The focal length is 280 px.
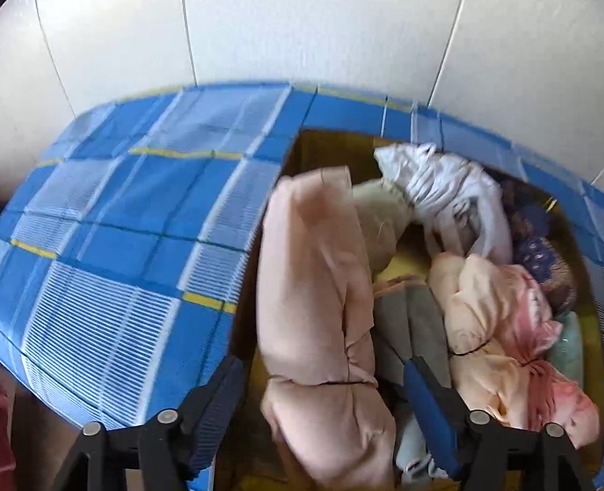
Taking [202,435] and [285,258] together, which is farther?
[285,258]

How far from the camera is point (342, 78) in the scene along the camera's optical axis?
37.3 centimetres

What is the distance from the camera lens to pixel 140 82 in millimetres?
417

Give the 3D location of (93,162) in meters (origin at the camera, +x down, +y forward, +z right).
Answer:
(-0.111, 0.268, -0.259)

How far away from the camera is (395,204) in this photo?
0.579 feet

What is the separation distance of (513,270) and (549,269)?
35 millimetres

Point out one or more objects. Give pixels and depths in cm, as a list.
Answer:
- dark patterned cloth [544,263]: 14.8 cm
- blue plaid storage box [110,258]: 19.9 cm
- white cloth [448,194]: 17.3 cm
- grey-green cloth [409,327]: 13.9 cm

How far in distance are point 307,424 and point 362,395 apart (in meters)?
0.028

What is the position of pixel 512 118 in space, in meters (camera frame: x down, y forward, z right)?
(-0.215, 0.321, 0.324)

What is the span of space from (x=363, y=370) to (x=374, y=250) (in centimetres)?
7.1

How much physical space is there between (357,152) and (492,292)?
0.163 metres

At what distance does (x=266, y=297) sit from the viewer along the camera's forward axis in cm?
11.0

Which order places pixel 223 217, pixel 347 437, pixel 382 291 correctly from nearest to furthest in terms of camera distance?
1. pixel 347 437
2. pixel 382 291
3. pixel 223 217

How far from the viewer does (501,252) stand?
16.1cm

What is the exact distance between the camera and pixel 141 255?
20.0 cm

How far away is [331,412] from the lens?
0.102 meters

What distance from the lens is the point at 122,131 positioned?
0.979ft

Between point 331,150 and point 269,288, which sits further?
point 331,150
